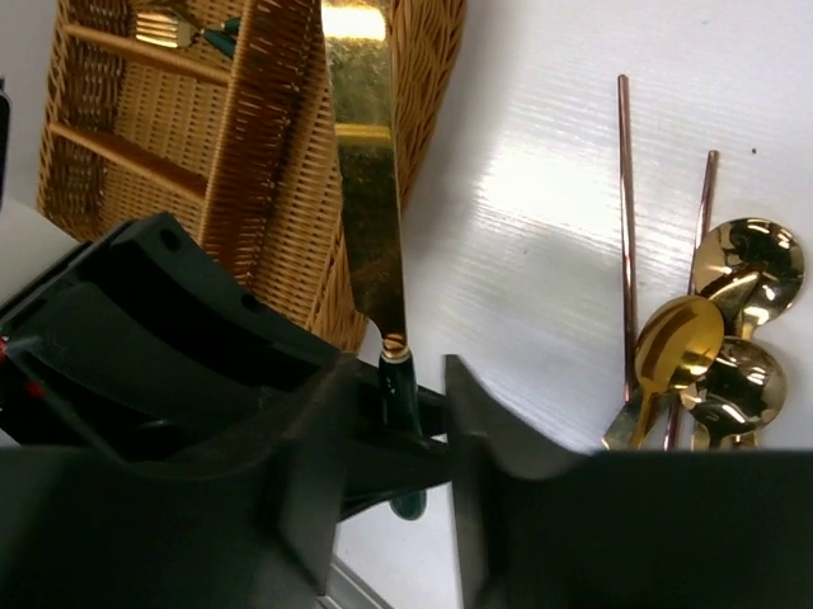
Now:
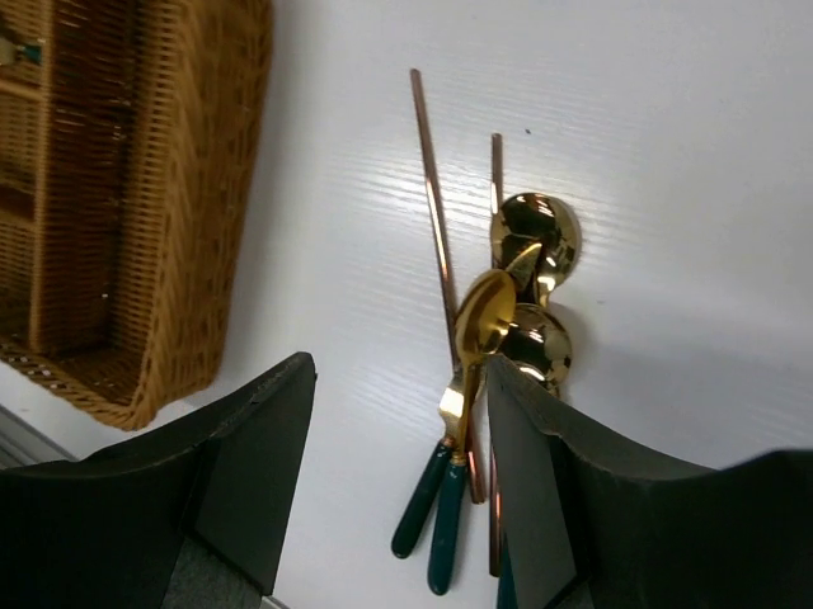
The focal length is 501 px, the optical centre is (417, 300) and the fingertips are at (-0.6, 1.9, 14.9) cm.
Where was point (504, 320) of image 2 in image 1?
[699, 352]
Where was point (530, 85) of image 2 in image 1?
[764, 101]
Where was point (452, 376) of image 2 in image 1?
[625, 402]
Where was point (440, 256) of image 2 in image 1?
[625, 275]
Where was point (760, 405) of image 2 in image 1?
out of view
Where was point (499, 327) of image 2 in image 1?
[690, 359]
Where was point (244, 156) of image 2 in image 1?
[417, 150]
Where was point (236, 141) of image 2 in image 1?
[413, 134]
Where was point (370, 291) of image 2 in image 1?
[536, 301]
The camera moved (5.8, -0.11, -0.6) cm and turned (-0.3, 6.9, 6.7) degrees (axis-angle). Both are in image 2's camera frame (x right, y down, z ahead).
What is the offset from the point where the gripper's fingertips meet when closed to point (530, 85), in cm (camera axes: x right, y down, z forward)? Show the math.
Same point in image 1: (764, 101)
Lens distortion: small
With the camera's turn undone = (764, 101) rotated by (0.3, -6.9, -6.7) degrees = (659, 78)
Parallax in x = 659 − 530 = 129 px
Pixels from centre = 659 − 417 = 242 px
Depth = (focal length × move right − pixels from centre × move ahead) / parallax = (501 × 5.8 − 242 × (-0.6)) / 129 = (2905.8 − (-145.2)) / 129 = 3051 / 129 = 23.7 cm
Right of the camera = (x − centre x) × depth / focal length = (530 − 417) × 23.7 / 501 = 5.3 cm
Down from the camera = (y − centre y) × depth / focal length = (85 − 300) × 23.7 / 501 = -10.2 cm
Offset = (right, down, depth) − fingertips = (5.3, -10.2, 23.7) − (-0.6, 1.9, 14.9) = (5.9, -12.1, 8.8) cm
Between the fingers? no
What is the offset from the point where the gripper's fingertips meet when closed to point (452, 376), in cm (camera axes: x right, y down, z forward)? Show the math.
Same point in image 1: (625, 402)
Lens distortion: small
With the camera's turn undone = (625, 402) rotated by (0.3, -6.9, -6.7) degrees = (567, 375)
Parallax in x = 567 − 452 = 115 px
Pixels from centre = 567 − 417 = 150 px
Depth = (focal length × move right − pixels from centre × move ahead) / parallax = (501 × 5.8 − 150 × (-0.6)) / 115 = (2905.8 − (-90)) / 115 = 2995.8 / 115 = 26.1 cm
Right of the camera = (x − centre x) × depth / focal length = (452 − 417) × 26.1 / 501 = 1.8 cm
Down from the camera = (y − centre y) × depth / focal length = (376 − 300) × 26.1 / 501 = 4.0 cm
Offset = (right, down, depth) − fingertips = (1.8, 4.0, 26.1) − (-0.6, 1.9, 14.9) = (2.4, 2.1, 11.2) cm
Between the fingers? no
